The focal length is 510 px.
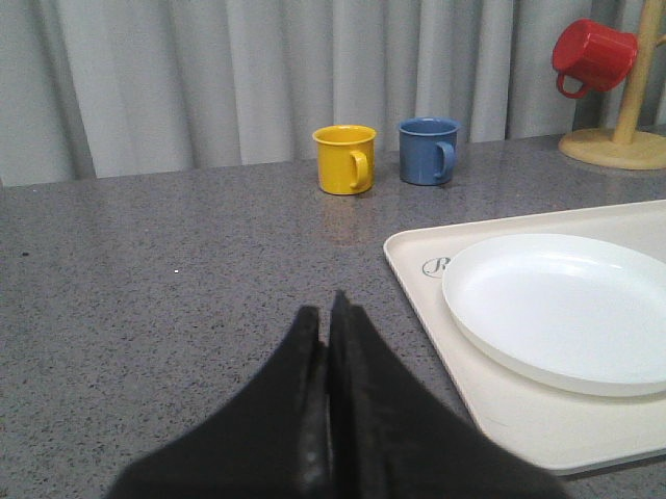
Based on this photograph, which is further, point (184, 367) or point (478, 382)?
point (184, 367)

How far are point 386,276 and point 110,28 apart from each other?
0.46 m

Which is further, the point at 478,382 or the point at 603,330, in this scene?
the point at 603,330

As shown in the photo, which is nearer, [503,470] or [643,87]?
[503,470]

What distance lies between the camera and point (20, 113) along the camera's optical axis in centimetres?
65.1

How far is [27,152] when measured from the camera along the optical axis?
67.3cm

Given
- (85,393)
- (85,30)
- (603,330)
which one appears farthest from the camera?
(85,30)

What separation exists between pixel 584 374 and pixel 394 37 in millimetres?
525

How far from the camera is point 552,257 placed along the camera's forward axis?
0.45 metres

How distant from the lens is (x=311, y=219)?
1.828ft

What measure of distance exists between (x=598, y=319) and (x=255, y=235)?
32.0 centimetres

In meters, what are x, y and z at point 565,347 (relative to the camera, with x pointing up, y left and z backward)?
(-0.082, -0.157, -0.349)

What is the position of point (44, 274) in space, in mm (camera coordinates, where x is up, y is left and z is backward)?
(-45, 267, -475)

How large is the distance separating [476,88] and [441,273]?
419 millimetres

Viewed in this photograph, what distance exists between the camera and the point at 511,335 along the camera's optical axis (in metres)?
0.36

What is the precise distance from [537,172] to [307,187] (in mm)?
294

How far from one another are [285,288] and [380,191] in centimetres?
23.1

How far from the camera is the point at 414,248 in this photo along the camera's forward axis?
48.2 cm

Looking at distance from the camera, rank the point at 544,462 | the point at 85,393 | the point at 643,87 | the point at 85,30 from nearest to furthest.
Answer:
the point at 544,462, the point at 85,393, the point at 85,30, the point at 643,87

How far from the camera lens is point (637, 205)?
528mm

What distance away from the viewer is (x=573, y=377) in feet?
0.99

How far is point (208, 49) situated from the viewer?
2.190 ft

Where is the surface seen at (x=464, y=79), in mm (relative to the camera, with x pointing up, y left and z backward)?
(216, -192, -752)
